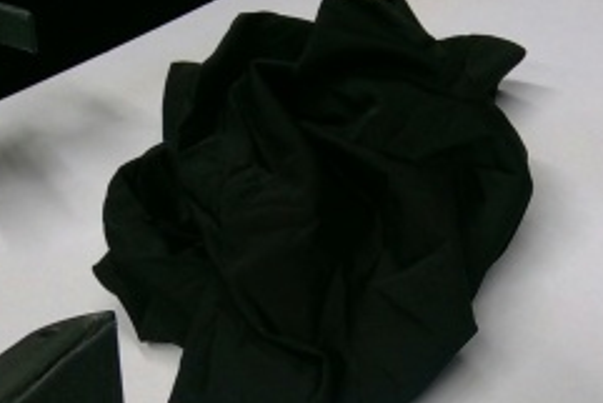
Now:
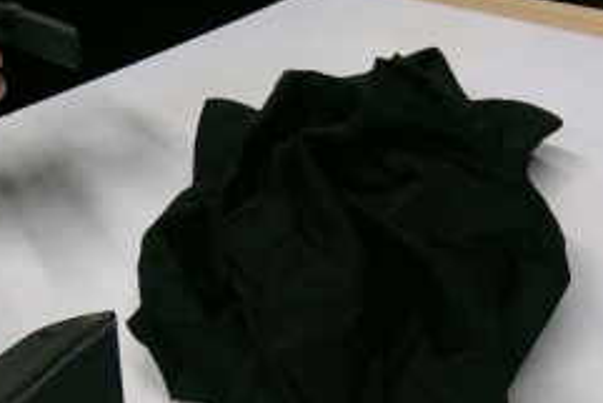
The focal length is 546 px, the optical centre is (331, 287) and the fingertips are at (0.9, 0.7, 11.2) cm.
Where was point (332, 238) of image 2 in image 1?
[287, 159]
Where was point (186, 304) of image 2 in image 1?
[149, 242]
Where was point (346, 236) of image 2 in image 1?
[301, 155]
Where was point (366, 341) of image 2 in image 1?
[325, 256]
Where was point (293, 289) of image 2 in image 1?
[251, 210]
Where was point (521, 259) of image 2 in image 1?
[482, 171]
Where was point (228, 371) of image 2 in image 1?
[191, 301]
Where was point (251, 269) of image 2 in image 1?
[208, 197]
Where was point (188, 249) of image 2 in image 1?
[152, 195]
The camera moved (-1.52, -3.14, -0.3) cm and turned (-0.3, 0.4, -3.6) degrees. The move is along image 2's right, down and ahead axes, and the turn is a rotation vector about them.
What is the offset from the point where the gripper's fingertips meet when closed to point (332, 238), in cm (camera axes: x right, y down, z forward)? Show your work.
In image 1: (287, 159)
Lens distortion: small
Without the rotation = (287, 159) rotated by (0.3, -0.4, 3.6) degrees = (291, 153)
Parallax in y = 153 - 238 = -85 px
Pixels from centre = 153 - 287 = -134 px
Depth = (focal length * move down - pixels from centre * move ahead) / parallax = (546 * (-3.14) - (-134) * (-0.3)) / (-85) = (-1714.44 - 40.2) / (-85) = -1754.64 / (-85) = 20.6 cm
Right of the camera = (x - centre x) * depth / focal length = (332 - 331) * 20.6 / 546 = 0.0 cm
Down from the camera = (y - centre y) * depth / focal length = (238 - 287) * 20.6 / 546 = -1.8 cm
From the fingertips = (right, down, depth) - fingertips = (0.0, -1.8, 20.6) - (0.9, 0.7, 11.2) = (-0.9, -2.5, 9.4) cm
Between the fingers? no
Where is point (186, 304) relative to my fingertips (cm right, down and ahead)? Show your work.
In image 1: (149, 242)
Lens distortion: small
Without the rotation = (149, 242) rotated by (0.3, -0.4, 3.6) degrees = (148, 228)
Parallax in y = 228 - 304 = -76 px
Pixels from centre = 228 - 287 = -59 px
Depth = (focal length * move down - pixels from centre * move ahead) / parallax = (546 * (-3.14) - (-59) * (-0.3)) / (-76) = (-1714.44 - 17.7) / (-76) = -1732.14 / (-76) = 22.8 cm
Right of the camera = (x - centre x) * depth / focal length = (186 - 331) * 22.8 / 546 = -6.1 cm
Down from the camera = (y - centre y) * depth / focal length = (304 - 287) * 22.8 / 546 = 0.7 cm
From the fingertips = (right, down, depth) - fingertips = (-6.1, 0.7, 22.8) - (0.9, 0.7, 11.2) = (-7.0, 0.0, 11.6) cm
Between the fingers? no
